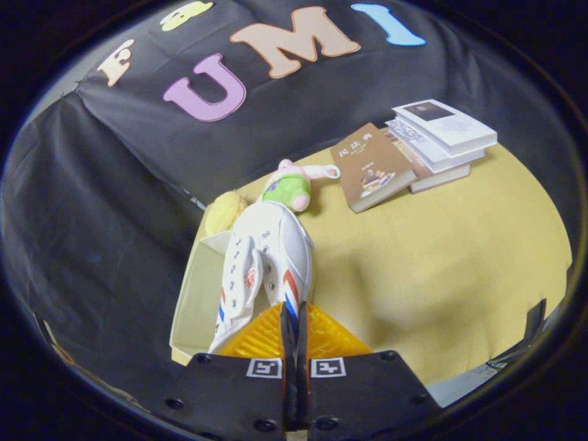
Operator: How far away does the surface at (157, 352) sit from the point where this was shot? Report lengths in mm.
Robot: 472 millimeters
Operator: Which is nearer to us in this shot, the surface at (260, 351) or the surface at (184, 182)?
Robot: the surface at (260, 351)
Operator: How far does the surface at (184, 182) sit from the surface at (347, 347)? Report lengths in mm.
Robot: 1007 millimeters
